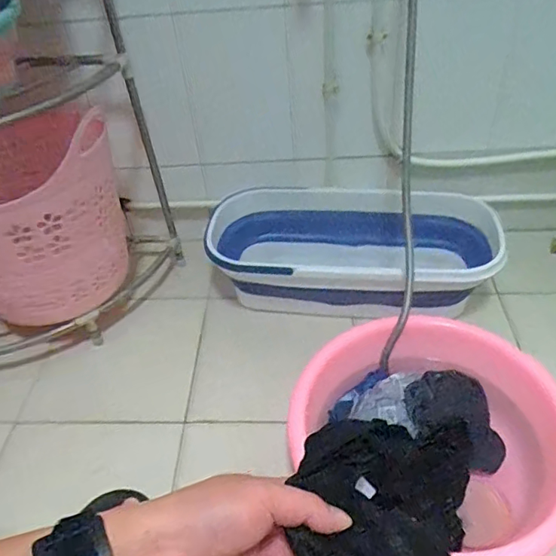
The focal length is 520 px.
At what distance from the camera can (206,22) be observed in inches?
37.15

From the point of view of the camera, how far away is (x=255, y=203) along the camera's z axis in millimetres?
1085

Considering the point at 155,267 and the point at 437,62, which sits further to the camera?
the point at 155,267

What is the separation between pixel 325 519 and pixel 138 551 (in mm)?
107

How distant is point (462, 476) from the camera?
723 millimetres

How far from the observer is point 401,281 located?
87.6 centimetres

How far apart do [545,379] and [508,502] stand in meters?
0.174

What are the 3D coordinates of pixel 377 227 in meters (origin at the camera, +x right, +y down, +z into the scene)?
(0.203, -0.104, 1.074)

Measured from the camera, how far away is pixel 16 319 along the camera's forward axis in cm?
95.8

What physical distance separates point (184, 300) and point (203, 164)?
30.0 centimetres

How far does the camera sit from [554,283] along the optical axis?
1.144 m

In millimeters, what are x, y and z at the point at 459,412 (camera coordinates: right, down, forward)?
(270, 199, 776)

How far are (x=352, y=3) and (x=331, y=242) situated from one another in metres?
0.450

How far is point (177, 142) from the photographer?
110.0cm

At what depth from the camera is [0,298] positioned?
90.2 centimetres

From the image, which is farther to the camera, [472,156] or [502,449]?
[472,156]

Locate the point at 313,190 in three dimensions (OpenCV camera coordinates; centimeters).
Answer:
(7.1, -17.8, 106.8)

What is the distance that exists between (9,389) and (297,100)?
81.0 cm

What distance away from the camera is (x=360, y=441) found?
1.116ft

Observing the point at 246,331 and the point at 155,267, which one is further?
the point at 155,267

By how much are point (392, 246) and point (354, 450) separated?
31.72 inches

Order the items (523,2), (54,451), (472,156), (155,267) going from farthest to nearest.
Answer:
(155,267), (472,156), (54,451), (523,2)

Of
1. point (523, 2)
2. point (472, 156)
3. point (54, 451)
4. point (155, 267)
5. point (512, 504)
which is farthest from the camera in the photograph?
point (155, 267)
